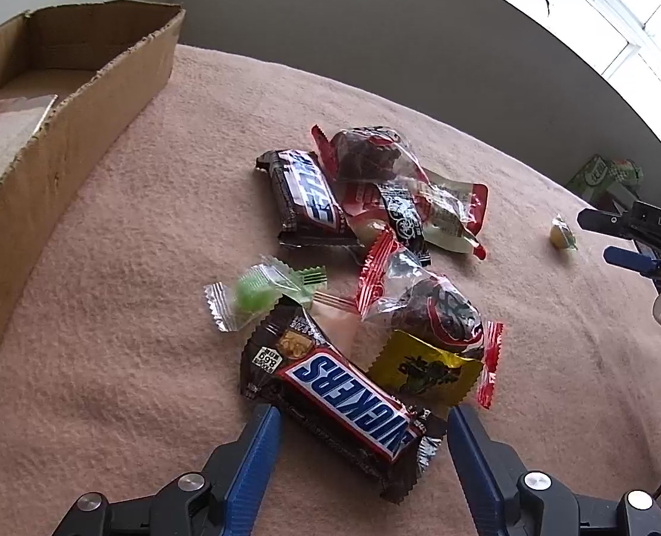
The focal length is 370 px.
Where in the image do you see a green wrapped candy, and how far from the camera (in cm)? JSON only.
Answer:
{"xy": [255, 295], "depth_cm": 14.2}

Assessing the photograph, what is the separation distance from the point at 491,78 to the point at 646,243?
647 mm

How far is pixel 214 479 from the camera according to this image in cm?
7.3

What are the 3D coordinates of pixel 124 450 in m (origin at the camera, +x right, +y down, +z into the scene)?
(-0.072, 0.059, 0.099)

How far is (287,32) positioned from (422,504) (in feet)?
2.555

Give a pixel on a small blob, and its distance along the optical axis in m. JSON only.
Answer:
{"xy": [562, 234], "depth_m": 0.286}

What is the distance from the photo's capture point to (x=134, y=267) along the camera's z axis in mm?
142

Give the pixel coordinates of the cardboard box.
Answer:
[79, 94]

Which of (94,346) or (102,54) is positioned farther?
(102,54)

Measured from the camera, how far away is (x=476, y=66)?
2.194 feet

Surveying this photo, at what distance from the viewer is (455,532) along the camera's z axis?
0.116 m

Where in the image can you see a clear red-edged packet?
(430, 311)

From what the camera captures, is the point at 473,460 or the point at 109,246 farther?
the point at 109,246

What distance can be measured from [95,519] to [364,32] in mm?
793

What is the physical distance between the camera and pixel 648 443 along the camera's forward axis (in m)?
0.188

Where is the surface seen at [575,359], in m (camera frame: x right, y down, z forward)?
(0.173, 0.060, 0.210)

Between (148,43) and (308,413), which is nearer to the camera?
(308,413)

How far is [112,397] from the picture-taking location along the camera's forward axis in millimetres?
107

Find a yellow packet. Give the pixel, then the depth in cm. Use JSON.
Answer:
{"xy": [422, 372], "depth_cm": 14.5}

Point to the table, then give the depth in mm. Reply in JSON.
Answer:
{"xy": [121, 396], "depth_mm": 109}

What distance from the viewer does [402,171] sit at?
22.3cm

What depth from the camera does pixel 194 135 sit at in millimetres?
212

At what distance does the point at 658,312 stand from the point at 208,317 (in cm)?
29.1
